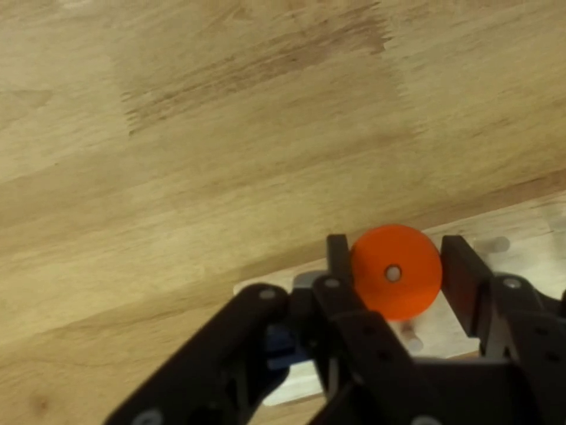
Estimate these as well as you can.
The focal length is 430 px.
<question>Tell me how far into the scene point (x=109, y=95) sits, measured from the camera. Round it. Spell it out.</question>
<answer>Twenty-two centimetres.</answer>
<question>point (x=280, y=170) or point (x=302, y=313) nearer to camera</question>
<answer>Point (x=302, y=313).</answer>
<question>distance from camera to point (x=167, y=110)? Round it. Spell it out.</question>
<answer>Twenty-two centimetres.</answer>
